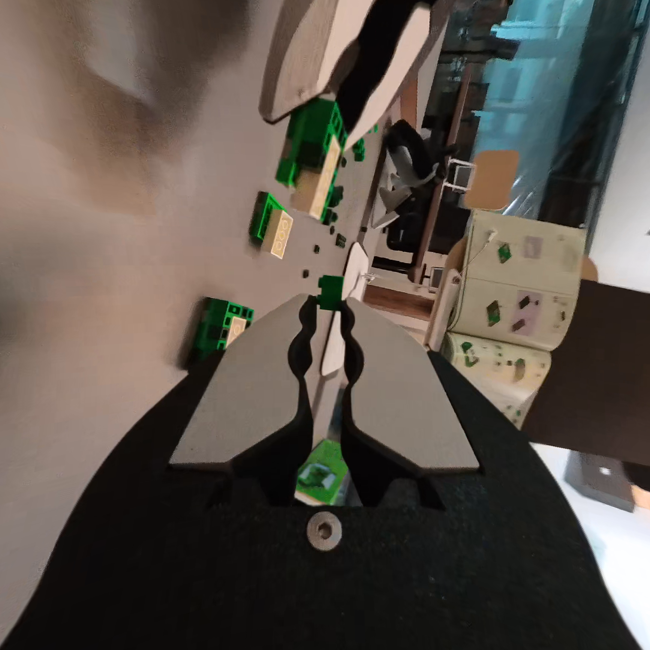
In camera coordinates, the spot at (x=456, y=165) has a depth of 181 centimetres.
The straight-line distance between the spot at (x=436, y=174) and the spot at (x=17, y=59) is 54 centimetres.
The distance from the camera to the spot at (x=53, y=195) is 10 centimetres.
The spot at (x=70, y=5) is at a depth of 9 centimetres.
